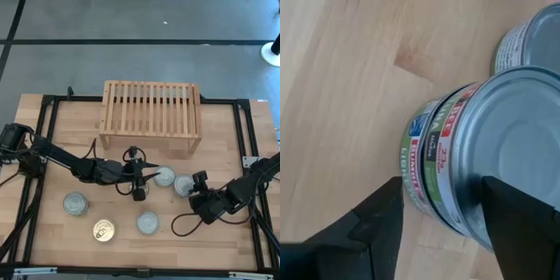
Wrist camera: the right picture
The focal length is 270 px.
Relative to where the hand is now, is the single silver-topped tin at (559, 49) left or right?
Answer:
Right
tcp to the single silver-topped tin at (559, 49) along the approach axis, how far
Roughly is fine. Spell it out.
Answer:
Three inches
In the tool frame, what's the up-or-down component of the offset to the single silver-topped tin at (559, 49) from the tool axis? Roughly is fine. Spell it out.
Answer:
Up by two inches
